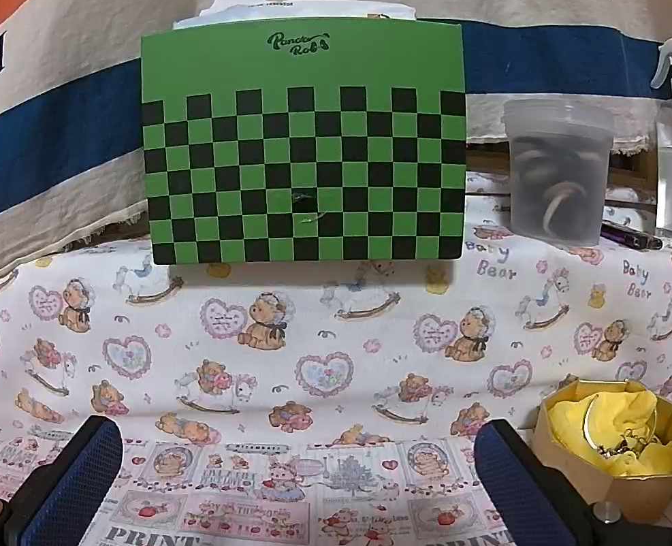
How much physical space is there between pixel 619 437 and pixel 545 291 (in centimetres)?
12.6

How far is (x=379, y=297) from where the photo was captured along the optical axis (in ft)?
0.82

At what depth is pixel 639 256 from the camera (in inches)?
10.30

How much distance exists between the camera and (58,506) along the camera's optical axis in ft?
0.19

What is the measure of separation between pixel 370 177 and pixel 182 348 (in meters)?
0.15

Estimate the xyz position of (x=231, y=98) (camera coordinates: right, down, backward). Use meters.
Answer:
(-0.051, -0.090, -0.195)

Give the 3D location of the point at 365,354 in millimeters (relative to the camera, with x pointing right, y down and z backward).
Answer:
(19, 51, -258)

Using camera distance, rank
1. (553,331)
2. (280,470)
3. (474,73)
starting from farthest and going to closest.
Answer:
(474,73) > (553,331) > (280,470)

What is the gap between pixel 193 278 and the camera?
9.50 inches

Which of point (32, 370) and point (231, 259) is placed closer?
point (231, 259)

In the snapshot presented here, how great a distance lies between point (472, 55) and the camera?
1.012 feet

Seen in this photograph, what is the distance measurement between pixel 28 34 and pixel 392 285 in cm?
29.0

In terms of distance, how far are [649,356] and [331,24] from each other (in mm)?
340

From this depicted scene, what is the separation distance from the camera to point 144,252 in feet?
0.81

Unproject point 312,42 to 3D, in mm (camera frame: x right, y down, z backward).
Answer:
(-10, -117, -189)

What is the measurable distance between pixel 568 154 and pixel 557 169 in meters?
0.01

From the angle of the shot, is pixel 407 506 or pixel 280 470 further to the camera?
pixel 280 470

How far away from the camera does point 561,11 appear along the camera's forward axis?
0.28m

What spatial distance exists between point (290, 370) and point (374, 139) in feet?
0.48

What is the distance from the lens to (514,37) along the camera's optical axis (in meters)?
0.31

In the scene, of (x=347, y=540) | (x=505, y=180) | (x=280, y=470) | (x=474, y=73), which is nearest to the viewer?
(x=347, y=540)

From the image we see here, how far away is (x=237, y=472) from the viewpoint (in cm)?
24.2

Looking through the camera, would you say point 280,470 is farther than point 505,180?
No
